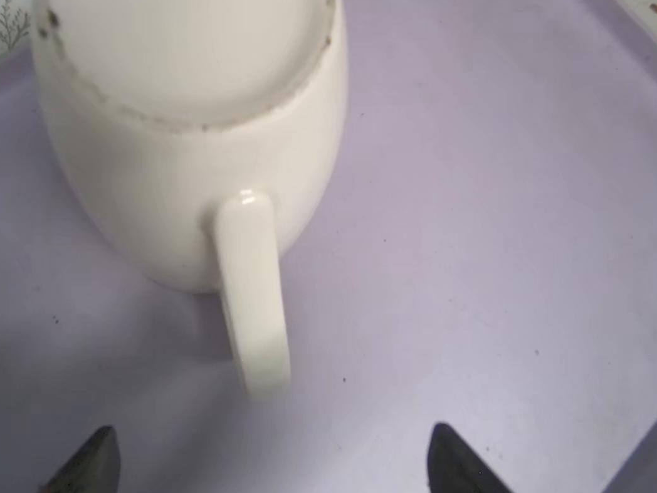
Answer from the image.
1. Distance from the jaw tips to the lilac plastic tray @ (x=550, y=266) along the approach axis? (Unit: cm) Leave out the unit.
8.8
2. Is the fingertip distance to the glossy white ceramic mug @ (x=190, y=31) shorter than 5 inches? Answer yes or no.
yes
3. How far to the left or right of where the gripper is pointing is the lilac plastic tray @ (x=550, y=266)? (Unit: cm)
right by 12.0
